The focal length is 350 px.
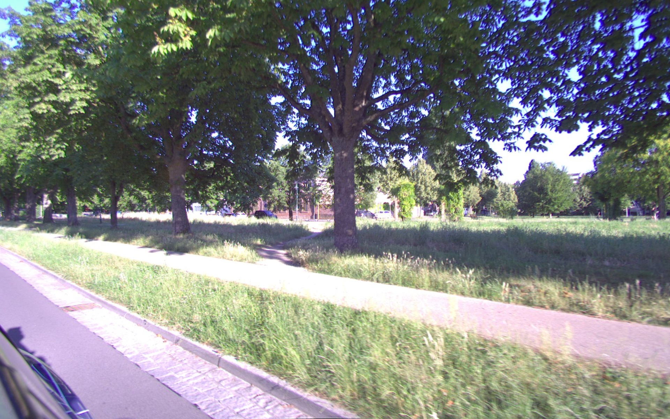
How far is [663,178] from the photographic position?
28178 mm

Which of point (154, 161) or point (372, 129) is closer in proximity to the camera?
point (372, 129)

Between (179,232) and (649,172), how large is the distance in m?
32.9

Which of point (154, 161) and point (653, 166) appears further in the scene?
point (653, 166)

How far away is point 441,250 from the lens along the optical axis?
7.87m

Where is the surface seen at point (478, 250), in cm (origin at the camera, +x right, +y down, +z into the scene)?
(338, 93, 788)

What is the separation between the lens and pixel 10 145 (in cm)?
2555

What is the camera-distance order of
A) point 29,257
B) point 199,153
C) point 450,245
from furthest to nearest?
point 199,153 > point 29,257 > point 450,245

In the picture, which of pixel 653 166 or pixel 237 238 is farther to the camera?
pixel 653 166

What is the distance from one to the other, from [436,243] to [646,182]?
3435 centimetres

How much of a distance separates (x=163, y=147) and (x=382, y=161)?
11887mm

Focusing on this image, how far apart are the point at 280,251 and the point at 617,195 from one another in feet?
132

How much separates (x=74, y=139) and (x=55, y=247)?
25.0 feet

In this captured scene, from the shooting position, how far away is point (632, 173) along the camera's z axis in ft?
98.8

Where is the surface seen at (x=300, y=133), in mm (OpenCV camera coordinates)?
(-957, -2364, 11314)

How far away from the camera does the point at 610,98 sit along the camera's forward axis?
6477 mm

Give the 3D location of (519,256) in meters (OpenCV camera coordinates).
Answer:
(3.96, 0.98, 7.27)

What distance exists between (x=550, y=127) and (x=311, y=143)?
874 cm

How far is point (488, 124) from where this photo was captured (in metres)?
9.55

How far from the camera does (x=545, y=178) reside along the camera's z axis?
69960mm

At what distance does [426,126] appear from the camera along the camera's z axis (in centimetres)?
1292

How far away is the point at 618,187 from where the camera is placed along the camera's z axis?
3185 centimetres

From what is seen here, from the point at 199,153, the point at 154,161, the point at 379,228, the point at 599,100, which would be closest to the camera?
the point at 599,100
